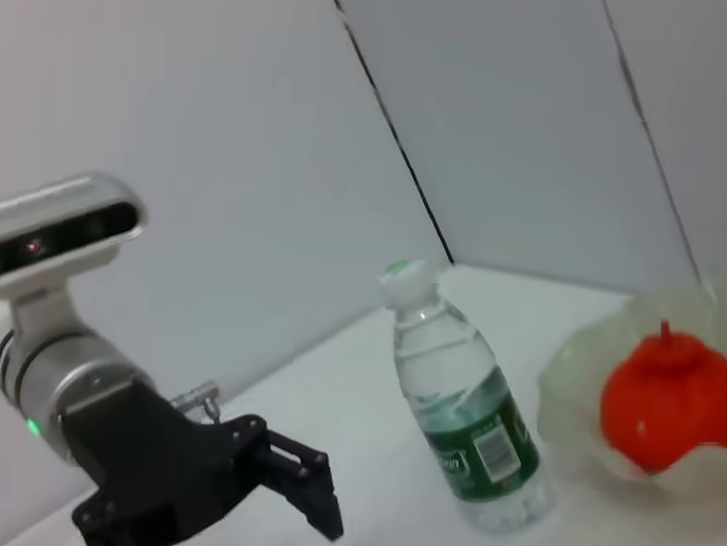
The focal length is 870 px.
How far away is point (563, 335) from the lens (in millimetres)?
740

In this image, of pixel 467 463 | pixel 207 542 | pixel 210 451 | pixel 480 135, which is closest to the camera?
pixel 210 451

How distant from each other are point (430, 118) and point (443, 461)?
1.520ft

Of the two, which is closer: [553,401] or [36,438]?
[553,401]

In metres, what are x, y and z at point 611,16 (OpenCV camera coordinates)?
(0.171, -0.177, 0.600)

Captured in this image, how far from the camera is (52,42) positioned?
2.774ft

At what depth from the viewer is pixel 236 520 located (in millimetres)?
703

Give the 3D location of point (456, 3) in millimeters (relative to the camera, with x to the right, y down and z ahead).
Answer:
(80, -232, 754)

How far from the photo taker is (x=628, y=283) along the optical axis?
75.3 cm

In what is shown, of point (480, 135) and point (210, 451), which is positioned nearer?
point (210, 451)

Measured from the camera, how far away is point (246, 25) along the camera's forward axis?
0.914 meters

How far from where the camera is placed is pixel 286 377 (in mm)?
938

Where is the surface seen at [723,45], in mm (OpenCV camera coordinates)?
(220, -139, 530)

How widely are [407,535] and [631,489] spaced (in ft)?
0.499

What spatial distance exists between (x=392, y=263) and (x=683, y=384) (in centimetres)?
54.7

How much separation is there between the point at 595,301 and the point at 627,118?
19.4cm

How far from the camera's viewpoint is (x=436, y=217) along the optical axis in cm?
101.5

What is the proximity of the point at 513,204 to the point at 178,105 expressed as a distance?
13.94 inches

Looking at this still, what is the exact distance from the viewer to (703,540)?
0.458 meters

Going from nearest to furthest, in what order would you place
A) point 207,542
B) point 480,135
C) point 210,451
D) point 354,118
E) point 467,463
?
point 210,451 < point 467,463 < point 207,542 < point 480,135 < point 354,118

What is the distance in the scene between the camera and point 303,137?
0.956 m

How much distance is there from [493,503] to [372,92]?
570 mm
